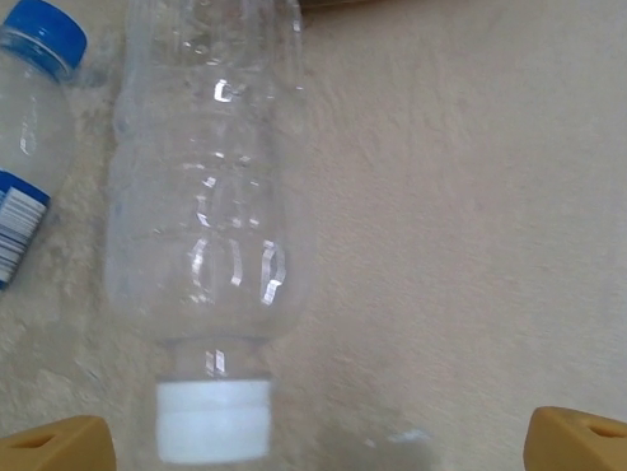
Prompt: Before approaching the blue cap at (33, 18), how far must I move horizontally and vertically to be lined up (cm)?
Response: Left 11.3 cm, then up 6.9 cm.

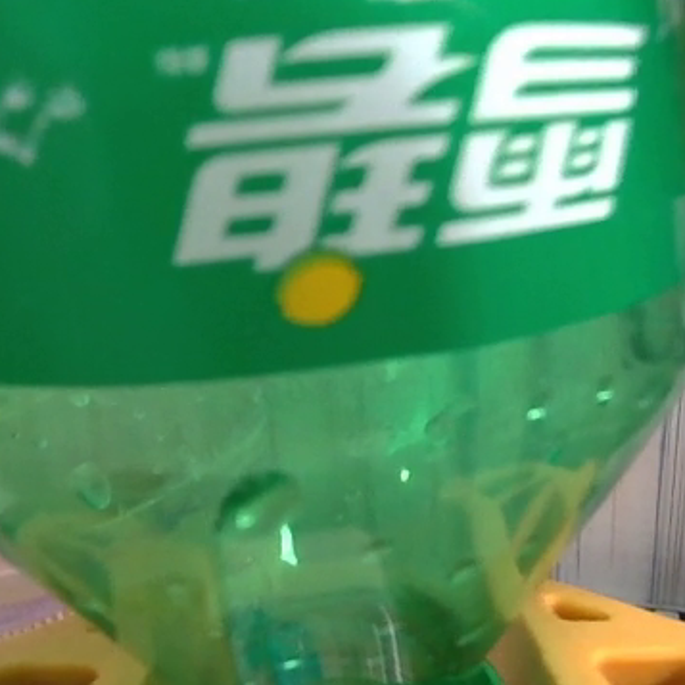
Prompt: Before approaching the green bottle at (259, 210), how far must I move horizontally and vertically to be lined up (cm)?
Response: Left 0.5 cm, then up 5.9 cm.

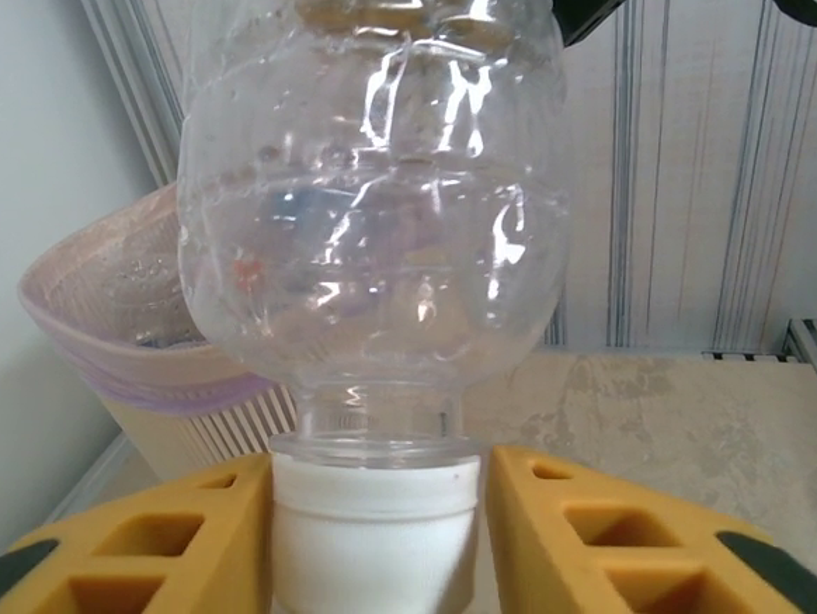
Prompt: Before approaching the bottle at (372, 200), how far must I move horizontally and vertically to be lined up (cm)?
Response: Left 0.1 cm, then up 4.6 cm.

